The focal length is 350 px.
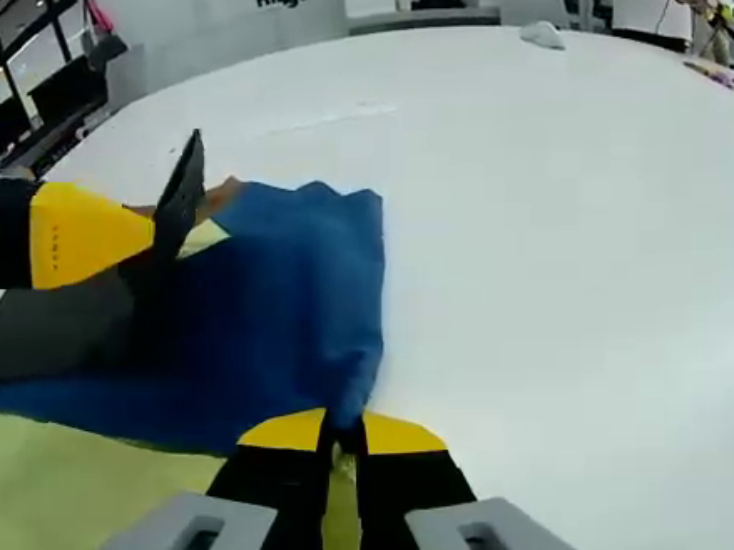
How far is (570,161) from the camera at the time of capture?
8.83 inches

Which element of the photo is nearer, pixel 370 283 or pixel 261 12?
pixel 370 283

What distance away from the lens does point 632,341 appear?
0.406 ft

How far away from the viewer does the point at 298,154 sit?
285mm

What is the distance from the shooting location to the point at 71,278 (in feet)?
0.247

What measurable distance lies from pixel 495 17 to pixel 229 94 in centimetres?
178.9

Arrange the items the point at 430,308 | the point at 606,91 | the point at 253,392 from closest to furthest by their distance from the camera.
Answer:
the point at 253,392 < the point at 430,308 < the point at 606,91

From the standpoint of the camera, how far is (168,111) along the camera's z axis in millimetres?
546

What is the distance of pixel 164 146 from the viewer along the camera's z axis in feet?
1.267

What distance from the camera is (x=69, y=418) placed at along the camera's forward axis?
12.6 cm

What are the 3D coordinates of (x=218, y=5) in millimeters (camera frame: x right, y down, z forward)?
(-995, -1867, 1757)

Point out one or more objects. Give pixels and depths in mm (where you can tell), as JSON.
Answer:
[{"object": "pale yellow-green template", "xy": [49, 504]}, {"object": "garment", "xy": [258, 311], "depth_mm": 161}]

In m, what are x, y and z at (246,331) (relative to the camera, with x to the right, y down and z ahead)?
(-0.055, 0.027, 0.154)

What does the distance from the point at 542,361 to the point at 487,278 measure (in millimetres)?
50

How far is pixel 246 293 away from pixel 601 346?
0.555 ft

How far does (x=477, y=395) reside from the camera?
0.125m

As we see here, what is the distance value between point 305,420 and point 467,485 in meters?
0.052

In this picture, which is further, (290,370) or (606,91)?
(606,91)
